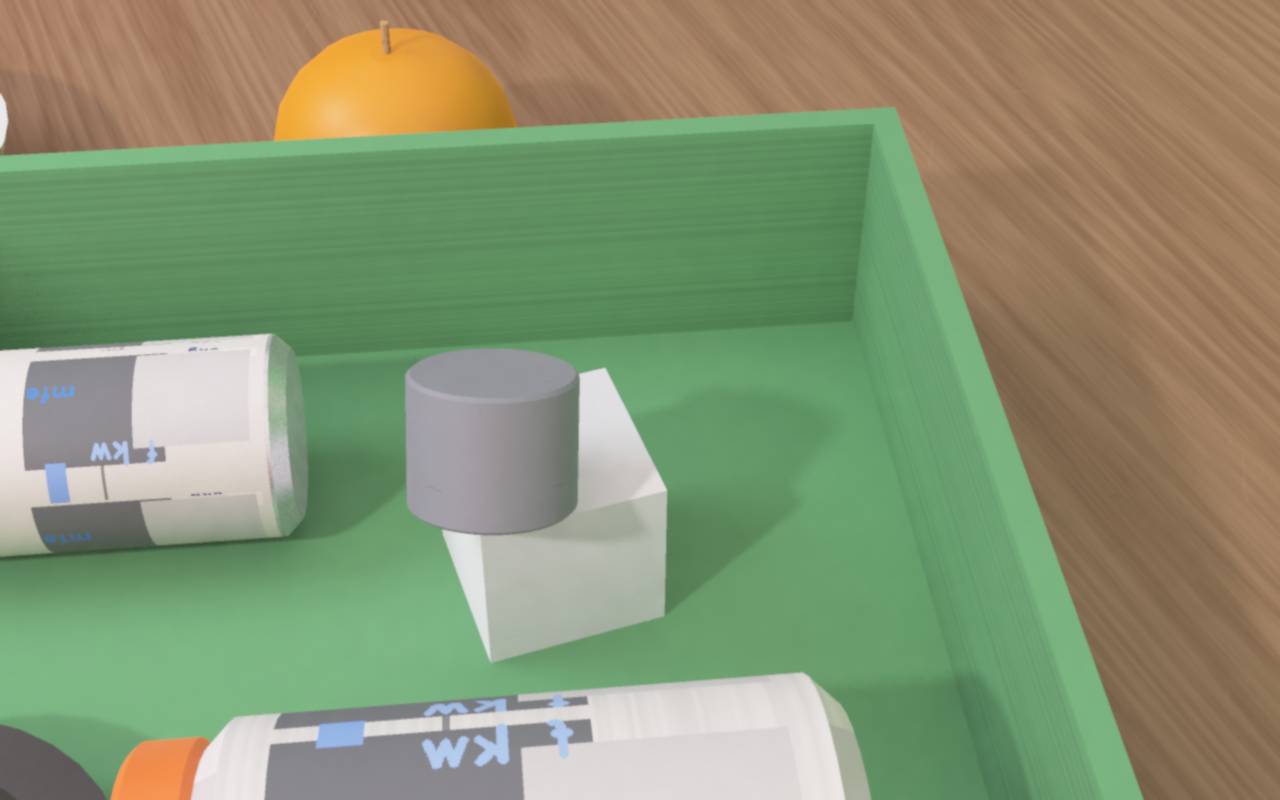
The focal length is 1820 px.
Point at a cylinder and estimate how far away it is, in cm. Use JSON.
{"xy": [492, 440], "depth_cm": 39.7}
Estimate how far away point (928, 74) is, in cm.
65.8
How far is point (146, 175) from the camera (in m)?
0.49
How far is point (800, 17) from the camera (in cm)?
68.6
